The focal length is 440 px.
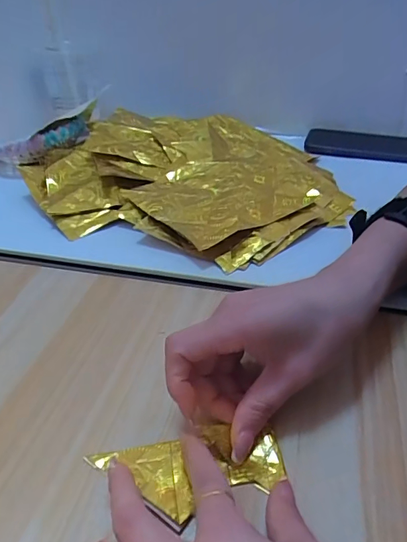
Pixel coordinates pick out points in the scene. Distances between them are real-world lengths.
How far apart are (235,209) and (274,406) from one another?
0.213 meters

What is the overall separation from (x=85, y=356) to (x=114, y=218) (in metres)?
0.170

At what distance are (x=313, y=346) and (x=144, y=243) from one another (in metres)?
0.217

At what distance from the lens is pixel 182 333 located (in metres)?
0.236

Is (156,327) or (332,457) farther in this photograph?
(156,327)

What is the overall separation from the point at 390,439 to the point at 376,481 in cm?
2.8

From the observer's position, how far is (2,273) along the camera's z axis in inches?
15.35

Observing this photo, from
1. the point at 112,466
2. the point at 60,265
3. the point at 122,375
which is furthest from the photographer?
the point at 60,265

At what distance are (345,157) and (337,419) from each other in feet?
1.364

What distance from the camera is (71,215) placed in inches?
17.02

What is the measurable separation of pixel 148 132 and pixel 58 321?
11.60 inches

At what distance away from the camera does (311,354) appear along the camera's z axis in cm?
23.5

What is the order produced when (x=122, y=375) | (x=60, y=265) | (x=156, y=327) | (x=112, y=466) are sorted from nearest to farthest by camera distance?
(x=112, y=466)
(x=122, y=375)
(x=156, y=327)
(x=60, y=265)

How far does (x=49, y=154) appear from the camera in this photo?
53.4 cm

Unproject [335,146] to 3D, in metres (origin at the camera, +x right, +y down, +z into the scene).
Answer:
(0.180, -0.169, 0.594)

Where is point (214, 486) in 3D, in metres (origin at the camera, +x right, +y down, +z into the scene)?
(0.005, 0.096, 0.194)

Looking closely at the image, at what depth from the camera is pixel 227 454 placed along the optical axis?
0.233 metres

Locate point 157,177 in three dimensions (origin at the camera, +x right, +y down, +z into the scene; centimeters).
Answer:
(-5.1, -10.3, 48.0)

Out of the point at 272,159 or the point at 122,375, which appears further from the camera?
the point at 272,159

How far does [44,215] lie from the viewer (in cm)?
43.8

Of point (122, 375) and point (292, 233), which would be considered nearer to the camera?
point (122, 375)

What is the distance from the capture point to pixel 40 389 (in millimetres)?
283

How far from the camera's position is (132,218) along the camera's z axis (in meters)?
0.431
